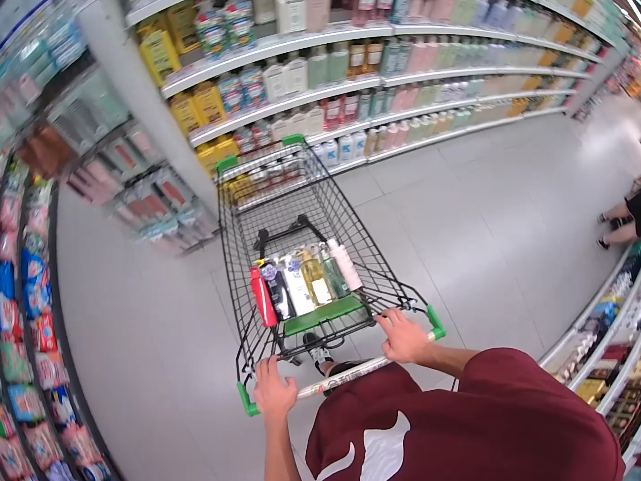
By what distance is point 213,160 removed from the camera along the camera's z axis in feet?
3.893

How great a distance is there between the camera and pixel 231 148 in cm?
121.3

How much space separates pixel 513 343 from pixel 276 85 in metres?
2.201

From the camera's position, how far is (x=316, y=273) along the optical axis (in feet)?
3.317

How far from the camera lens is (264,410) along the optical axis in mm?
530

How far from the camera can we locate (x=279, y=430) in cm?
46.0

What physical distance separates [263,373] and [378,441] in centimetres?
37.0

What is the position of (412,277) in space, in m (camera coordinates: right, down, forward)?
(0.610, 0.247, 1.764)

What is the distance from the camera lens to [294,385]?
0.558 metres

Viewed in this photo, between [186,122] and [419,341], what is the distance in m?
1.083

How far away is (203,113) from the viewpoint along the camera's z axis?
93.3 cm

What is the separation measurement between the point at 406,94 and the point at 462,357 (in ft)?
4.617

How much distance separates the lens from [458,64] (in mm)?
1158

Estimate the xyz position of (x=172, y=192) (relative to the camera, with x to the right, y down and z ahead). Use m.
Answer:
(-0.640, -0.210, 1.053)

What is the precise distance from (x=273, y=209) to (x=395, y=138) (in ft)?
3.073

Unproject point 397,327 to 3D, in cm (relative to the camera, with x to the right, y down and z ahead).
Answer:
(17.6, 20.1, 59.9)

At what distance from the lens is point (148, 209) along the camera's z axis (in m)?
1.075

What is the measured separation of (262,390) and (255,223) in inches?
31.47
